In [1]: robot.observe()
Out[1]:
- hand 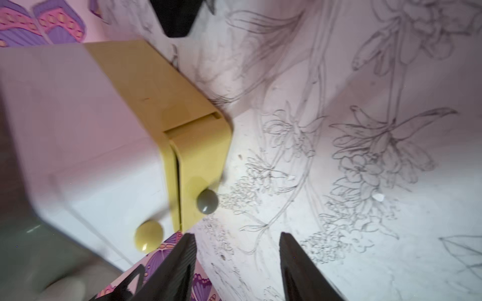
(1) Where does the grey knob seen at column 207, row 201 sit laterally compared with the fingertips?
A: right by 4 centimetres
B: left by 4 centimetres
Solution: B
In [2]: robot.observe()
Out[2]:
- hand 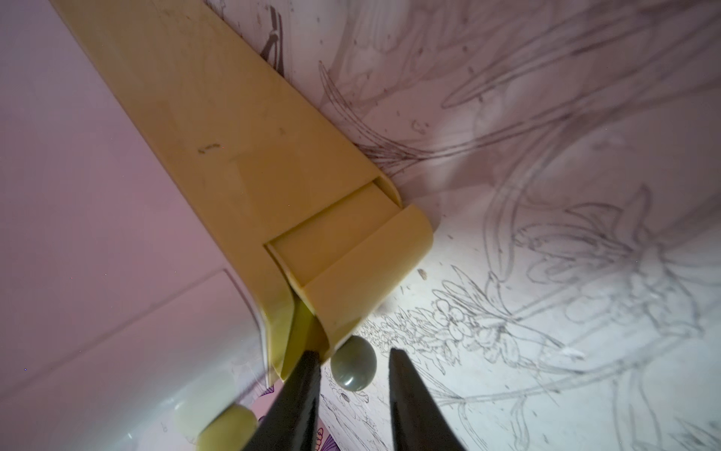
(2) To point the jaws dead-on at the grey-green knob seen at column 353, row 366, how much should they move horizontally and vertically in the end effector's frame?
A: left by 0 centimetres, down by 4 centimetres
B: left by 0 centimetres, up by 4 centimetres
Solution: A
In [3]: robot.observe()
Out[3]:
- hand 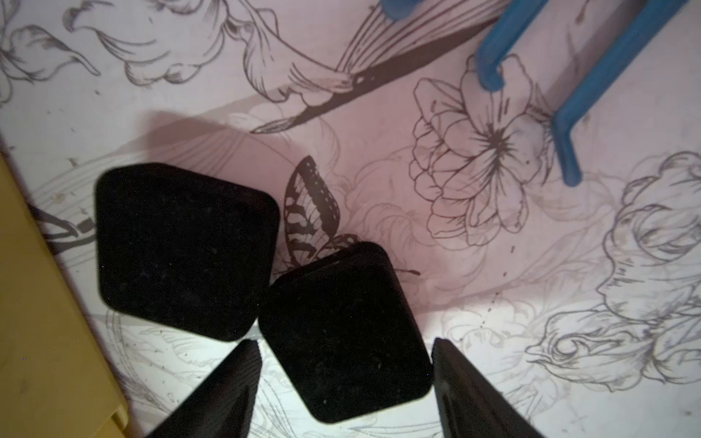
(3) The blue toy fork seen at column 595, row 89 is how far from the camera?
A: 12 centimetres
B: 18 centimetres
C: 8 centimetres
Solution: C
